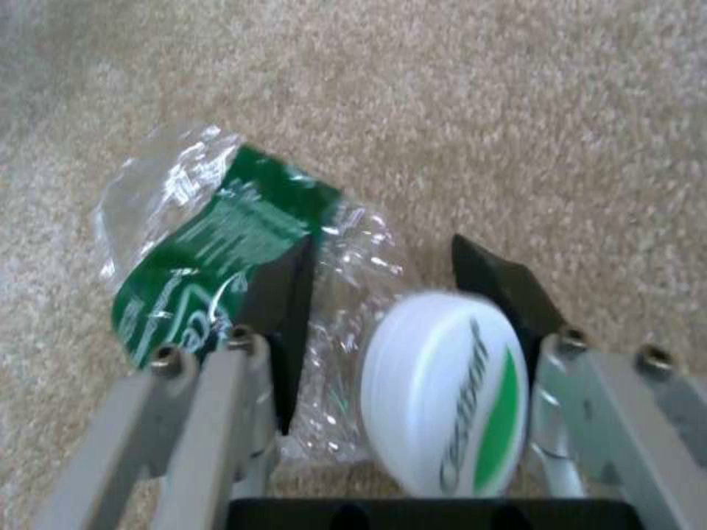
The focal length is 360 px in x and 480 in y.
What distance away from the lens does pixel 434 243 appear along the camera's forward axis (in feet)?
0.47

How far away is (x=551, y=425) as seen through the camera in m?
0.09

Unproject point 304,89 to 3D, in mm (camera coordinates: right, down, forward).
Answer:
(-27, -72, 194)

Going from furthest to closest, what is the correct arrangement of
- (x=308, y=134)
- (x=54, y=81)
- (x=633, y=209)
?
(x=54, y=81) → (x=308, y=134) → (x=633, y=209)

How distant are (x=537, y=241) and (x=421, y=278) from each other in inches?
1.79

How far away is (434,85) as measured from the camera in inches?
6.91

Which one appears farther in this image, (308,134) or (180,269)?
(308,134)

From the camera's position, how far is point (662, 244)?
132mm

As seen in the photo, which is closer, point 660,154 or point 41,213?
point 660,154

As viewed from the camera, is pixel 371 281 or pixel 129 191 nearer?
pixel 371 281

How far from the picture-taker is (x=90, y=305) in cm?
16.9

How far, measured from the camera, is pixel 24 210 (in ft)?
0.67

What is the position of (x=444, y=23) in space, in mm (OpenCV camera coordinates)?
(49, -98, 192)

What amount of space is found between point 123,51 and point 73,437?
198 mm

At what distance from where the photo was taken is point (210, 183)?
0.536 feet

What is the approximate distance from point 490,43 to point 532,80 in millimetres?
27

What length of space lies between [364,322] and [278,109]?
0.11 meters

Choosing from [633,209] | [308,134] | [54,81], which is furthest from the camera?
[54,81]

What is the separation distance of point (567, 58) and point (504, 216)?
7.8 cm

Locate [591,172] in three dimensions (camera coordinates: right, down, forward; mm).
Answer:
(99, -29, 147)

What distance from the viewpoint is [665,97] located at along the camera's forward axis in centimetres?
15.3

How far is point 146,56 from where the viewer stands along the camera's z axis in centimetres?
23.7
